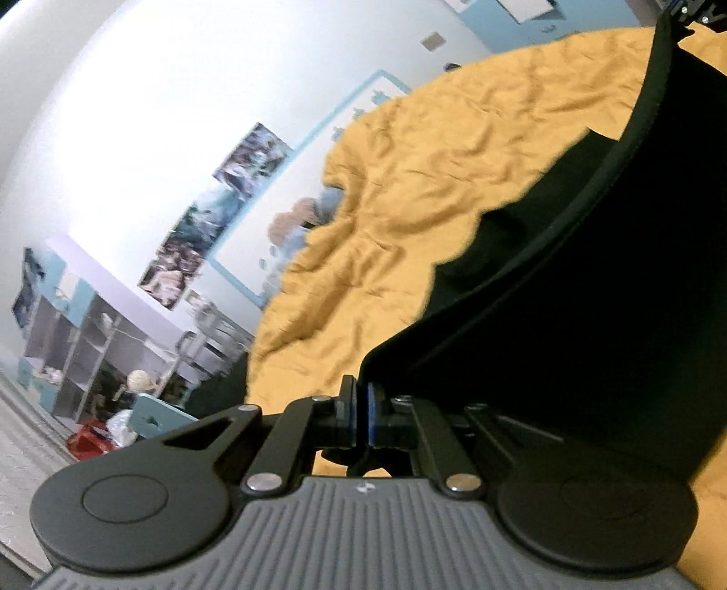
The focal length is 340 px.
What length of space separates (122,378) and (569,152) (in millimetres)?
2624

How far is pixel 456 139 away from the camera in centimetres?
69.4

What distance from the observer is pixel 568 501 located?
0.157 ft

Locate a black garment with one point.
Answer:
[590,295]

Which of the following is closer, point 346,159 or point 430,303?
point 430,303

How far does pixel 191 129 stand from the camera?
160.1 centimetres

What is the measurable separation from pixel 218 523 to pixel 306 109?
2.057 metres

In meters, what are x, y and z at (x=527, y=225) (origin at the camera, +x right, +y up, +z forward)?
(0.223, 0.109, 0.424)

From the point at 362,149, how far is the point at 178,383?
1541mm

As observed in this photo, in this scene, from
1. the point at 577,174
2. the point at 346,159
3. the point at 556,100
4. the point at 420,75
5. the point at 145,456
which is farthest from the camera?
the point at 420,75

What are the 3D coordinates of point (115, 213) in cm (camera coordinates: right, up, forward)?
(-154.3, 55.7, 163.1)

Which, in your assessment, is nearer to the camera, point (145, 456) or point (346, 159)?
point (145, 456)

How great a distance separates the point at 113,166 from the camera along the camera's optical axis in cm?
153.3

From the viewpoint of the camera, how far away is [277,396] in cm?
67.8

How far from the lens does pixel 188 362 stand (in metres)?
1.590

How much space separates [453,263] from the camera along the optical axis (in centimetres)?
48.0

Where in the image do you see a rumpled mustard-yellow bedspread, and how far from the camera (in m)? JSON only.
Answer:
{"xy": [432, 181], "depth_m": 0.695}

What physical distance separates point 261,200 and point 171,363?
3.424 ft

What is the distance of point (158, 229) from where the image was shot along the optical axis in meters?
1.739
